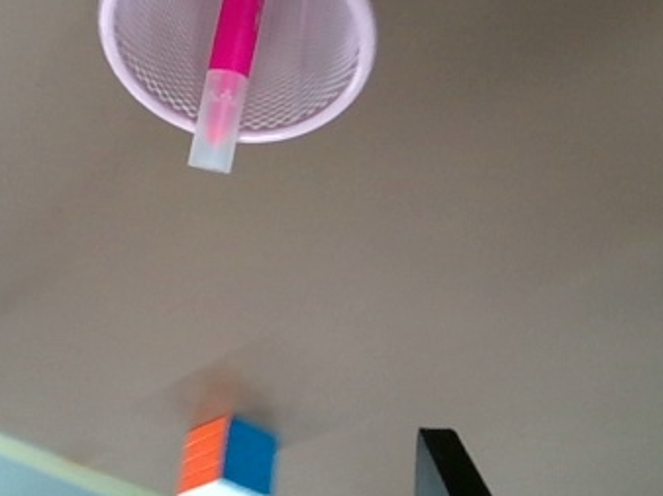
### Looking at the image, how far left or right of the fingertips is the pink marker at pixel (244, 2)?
1.0 cm right

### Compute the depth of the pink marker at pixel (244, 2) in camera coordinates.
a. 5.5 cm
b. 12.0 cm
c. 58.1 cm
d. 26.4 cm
d

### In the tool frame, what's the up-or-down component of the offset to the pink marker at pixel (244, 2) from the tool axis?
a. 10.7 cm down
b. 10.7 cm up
b

